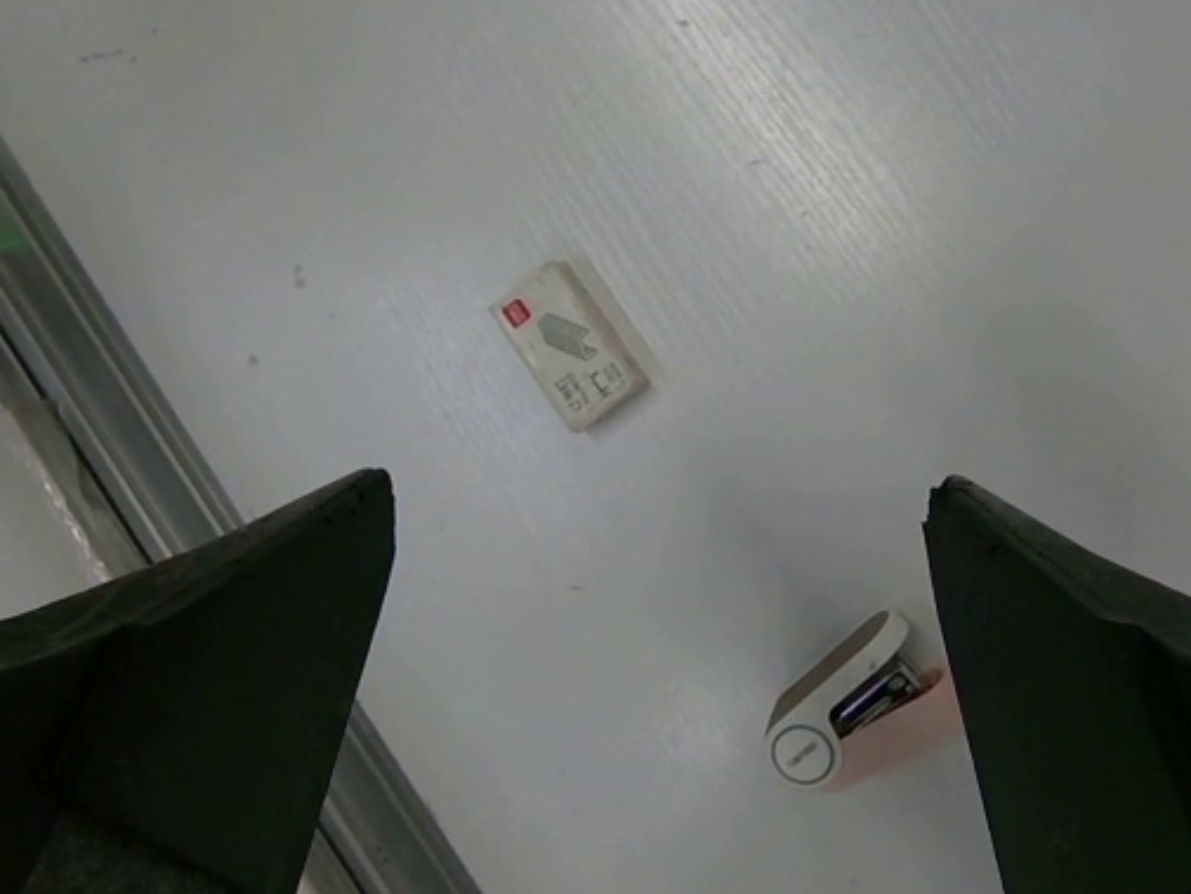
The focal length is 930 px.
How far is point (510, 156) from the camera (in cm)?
34.0
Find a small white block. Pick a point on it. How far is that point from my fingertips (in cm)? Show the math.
Where the fingertips would meet: at (656, 494), depth ≈ 14.9 cm
Small white block: at (560, 333), depth ≈ 32.7 cm
Ahead = object depth − fingertip depth = 32.7 − 14.9 = 17.8 cm
Right of the fingertips ≈ -4.1 cm
Down from the fingertips ≈ -3.4 cm
Straight-line distance = √(ahead² + right² + down²) = √(17.8² + (-4.1)² + (-3.4)²) = 18.6 cm
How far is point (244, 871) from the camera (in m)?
0.10
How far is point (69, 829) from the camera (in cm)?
7.3
